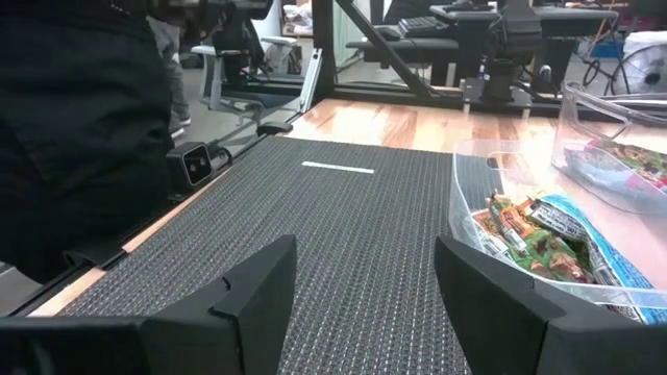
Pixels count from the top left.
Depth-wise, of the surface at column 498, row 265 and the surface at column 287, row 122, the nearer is the surface at column 498, row 265.
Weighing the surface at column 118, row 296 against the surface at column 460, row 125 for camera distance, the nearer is the surface at column 118, row 296.
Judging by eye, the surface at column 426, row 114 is sixty-seven centimetres from the camera.
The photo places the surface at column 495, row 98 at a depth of sixty-seven centimetres.
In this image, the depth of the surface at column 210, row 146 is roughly forty-four centimetres.
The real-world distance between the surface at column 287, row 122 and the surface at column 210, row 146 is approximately twenty-one centimetres.
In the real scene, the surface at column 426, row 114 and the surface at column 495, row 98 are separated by fourteen centimetres, point to point.
